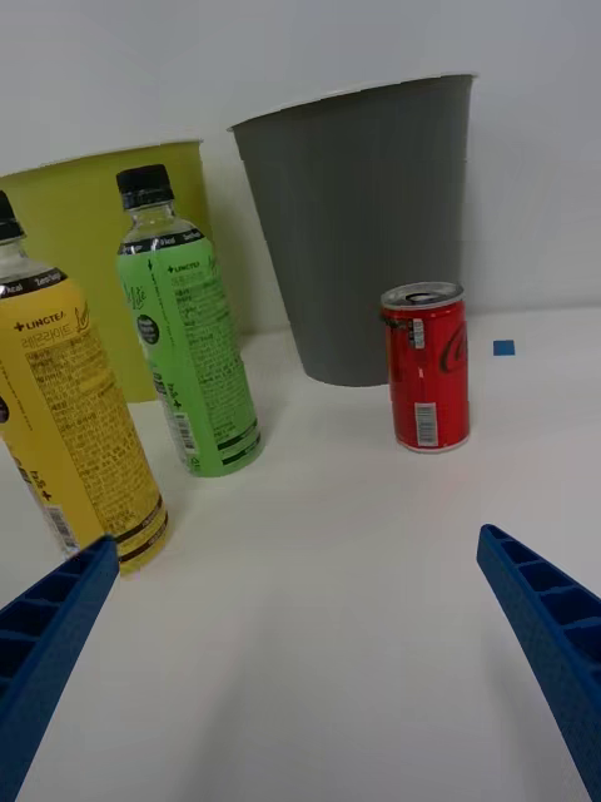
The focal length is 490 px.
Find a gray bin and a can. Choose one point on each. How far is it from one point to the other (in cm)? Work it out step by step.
Gray bin: pixel (362, 224), depth: about 37.6 cm
Can: pixel (427, 365), depth: about 30.4 cm
Difference across the image: about 11.7 cm
Depth difference = 37.6 - 30.4 = 7.2 cm
Straight-line distance = sqrt(difference across the image^2 + depth difference^2) = sqrt(11.7^2 + 7.2^2) = 13.7 cm
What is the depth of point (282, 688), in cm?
20.5
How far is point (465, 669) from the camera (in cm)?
19.8
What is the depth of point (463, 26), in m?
0.446
